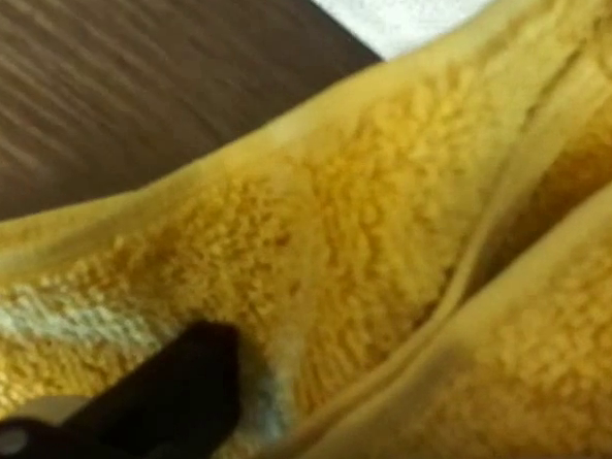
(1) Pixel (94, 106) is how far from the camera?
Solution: 125 mm
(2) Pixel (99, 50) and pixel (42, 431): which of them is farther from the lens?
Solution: pixel (99, 50)
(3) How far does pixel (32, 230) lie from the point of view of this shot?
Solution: 129 mm
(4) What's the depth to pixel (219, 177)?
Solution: 127 mm
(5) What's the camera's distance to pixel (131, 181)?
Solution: 129 mm
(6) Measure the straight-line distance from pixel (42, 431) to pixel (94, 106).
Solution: 54 mm
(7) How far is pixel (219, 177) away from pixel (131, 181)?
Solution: 16 mm
